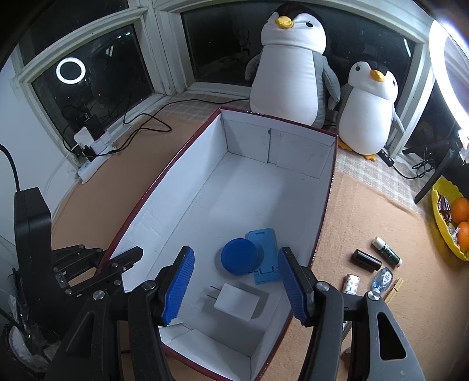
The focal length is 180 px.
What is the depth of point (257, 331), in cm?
18.8
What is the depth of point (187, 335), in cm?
16.2
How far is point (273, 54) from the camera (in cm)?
25.4
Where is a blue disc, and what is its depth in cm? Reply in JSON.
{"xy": [240, 257], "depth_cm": 22.9}
